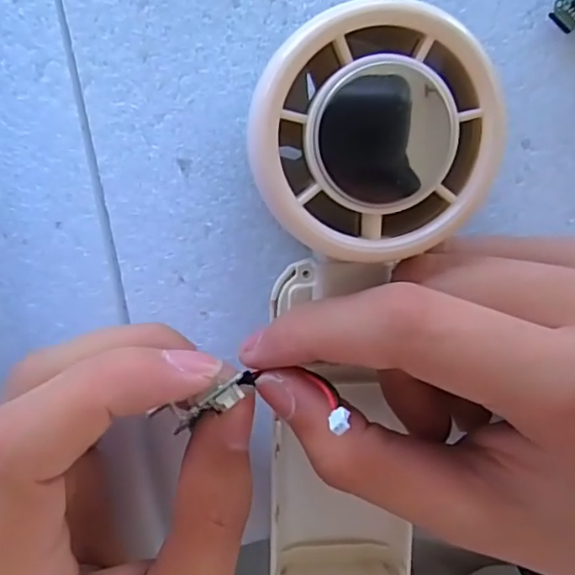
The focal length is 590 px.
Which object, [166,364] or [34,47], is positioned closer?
[166,364]

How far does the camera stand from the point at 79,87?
173 mm

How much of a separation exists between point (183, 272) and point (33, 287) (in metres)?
0.047

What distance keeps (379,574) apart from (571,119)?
0.503ft

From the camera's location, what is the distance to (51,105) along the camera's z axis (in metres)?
0.173

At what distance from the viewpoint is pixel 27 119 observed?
0.173 m

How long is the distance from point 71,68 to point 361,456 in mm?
138

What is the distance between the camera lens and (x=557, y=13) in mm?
179

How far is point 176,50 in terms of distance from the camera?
0.572 ft

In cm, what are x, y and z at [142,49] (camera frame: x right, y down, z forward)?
(-4.4, -7.1, 17.4)

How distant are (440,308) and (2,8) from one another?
0.152 metres

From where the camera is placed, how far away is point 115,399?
0.115 meters

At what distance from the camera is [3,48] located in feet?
0.559

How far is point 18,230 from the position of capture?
17.6 cm

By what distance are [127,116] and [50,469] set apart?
10.7 cm

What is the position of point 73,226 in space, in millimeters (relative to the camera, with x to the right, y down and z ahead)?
(-66, -18, 176)

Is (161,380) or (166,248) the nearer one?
(161,380)

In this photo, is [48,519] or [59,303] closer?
[48,519]

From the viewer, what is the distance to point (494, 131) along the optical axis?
129 mm

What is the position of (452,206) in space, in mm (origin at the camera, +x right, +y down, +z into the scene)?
(36, -18, 133)
